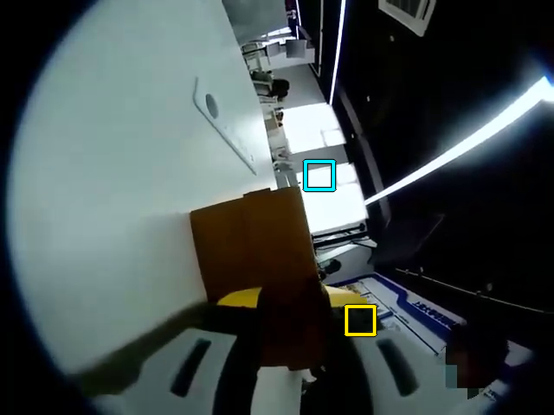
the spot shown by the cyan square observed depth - 501 cm
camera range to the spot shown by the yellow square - 7 cm
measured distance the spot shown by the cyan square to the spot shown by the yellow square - 510 cm
